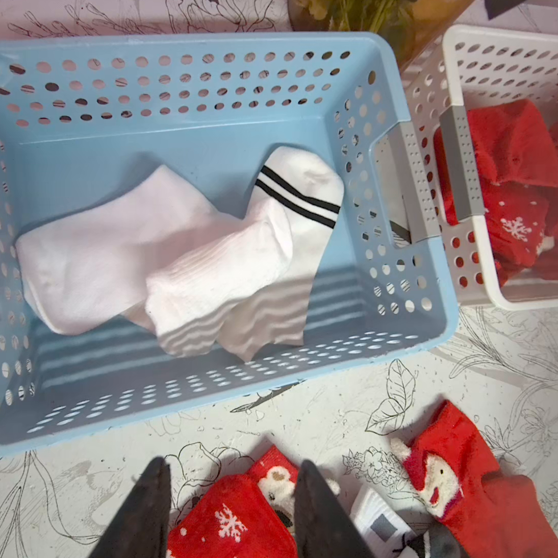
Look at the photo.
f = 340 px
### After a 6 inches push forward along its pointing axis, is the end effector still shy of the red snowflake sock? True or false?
false

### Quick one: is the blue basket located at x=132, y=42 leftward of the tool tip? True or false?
true

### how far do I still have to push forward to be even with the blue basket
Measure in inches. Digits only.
7.4

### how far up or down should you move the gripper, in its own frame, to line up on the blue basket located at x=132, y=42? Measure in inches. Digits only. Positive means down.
-4.6

